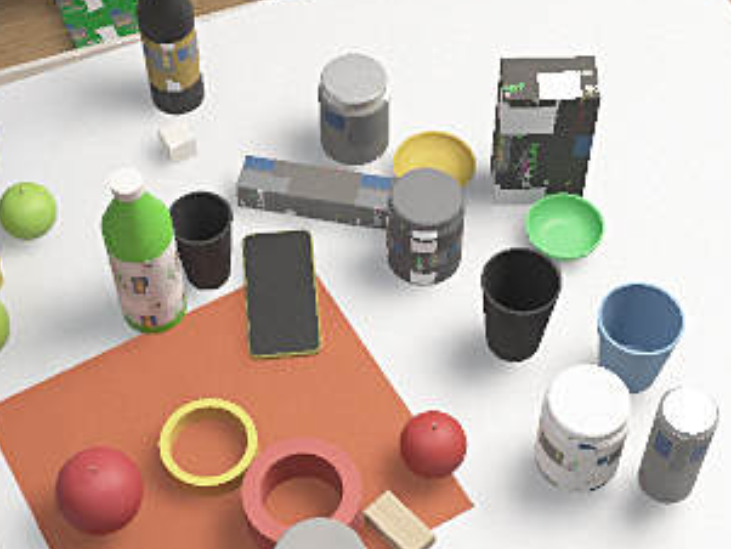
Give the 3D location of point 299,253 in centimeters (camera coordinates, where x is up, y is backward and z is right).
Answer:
(2.2, -156.0, -6.8)

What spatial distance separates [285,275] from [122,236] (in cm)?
21.5

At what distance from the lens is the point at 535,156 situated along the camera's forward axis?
1538mm

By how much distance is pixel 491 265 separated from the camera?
1443mm

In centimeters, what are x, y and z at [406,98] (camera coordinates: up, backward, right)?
(19.8, -169.2, 4.6)

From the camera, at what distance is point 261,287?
5.042 feet

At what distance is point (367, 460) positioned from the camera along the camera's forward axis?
4.706 ft

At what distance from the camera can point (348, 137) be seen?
1.591m

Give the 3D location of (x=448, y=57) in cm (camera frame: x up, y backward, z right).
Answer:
(25.0, -172.6, 9.5)

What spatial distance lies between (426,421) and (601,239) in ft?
0.973

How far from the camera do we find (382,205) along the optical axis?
1561 millimetres

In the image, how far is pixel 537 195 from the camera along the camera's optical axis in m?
1.592

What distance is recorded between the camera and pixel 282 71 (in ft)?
5.629

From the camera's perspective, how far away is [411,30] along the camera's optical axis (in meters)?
1.750
